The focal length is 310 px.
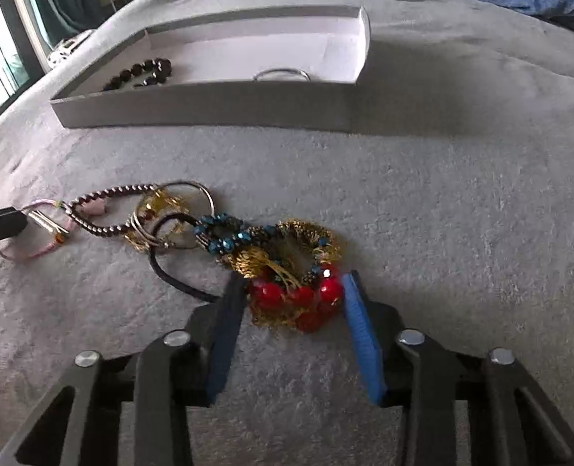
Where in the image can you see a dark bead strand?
(115,194)

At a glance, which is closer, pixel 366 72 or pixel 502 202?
pixel 502 202

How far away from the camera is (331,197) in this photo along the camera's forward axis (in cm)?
15.9

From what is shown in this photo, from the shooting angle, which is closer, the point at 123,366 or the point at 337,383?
the point at 123,366

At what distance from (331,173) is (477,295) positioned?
0.101m

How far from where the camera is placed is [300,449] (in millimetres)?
93

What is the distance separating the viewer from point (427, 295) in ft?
0.401

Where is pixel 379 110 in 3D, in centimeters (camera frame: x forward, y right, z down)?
(20.0, 6.6, -8.6)

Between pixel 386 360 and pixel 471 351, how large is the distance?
0.064 m

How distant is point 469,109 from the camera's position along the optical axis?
19.6cm

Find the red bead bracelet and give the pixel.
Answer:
(296, 296)

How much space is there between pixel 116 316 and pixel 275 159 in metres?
0.125

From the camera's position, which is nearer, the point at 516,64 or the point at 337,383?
the point at 337,383

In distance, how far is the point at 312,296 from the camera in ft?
0.382

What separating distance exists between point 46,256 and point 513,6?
96.6cm

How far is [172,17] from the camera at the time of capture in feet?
1.429

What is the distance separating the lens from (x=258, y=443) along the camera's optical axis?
95 millimetres

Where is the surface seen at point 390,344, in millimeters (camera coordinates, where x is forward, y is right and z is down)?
(75, 27, 30)

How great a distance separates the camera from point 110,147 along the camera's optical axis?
0.697 ft

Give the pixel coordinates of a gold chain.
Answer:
[306,236]
